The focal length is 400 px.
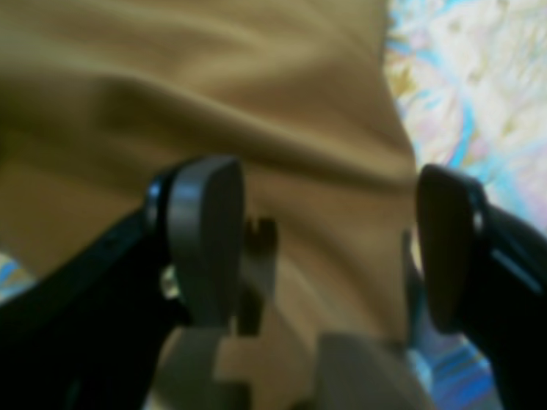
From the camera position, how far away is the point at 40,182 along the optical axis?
0.186 m

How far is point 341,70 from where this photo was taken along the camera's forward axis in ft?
0.593

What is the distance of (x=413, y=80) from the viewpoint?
212 millimetres

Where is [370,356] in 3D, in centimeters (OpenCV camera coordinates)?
(4.1, 6.3, 16.4)

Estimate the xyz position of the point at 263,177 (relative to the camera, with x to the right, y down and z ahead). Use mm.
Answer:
(-4, -12, 178)

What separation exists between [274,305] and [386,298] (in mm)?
48

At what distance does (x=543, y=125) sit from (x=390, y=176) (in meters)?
0.103

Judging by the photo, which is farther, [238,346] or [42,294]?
[238,346]

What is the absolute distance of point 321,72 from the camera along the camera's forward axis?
18.0 cm

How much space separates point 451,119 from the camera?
0.676 ft

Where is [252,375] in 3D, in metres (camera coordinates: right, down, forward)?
(-0.008, 0.071, 0.169)

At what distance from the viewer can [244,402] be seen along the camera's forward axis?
0.168 metres

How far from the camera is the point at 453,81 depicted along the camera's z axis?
21.0 centimetres

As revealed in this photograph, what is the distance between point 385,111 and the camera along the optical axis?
0.586ft

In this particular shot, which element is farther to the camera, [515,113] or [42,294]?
[515,113]

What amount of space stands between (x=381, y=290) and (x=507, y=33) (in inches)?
6.47

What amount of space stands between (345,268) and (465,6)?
0.547 feet

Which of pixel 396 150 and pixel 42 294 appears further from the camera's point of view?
pixel 396 150

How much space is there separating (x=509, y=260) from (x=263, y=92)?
0.440 ft

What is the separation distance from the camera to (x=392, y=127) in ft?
0.583

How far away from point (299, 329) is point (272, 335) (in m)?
0.011
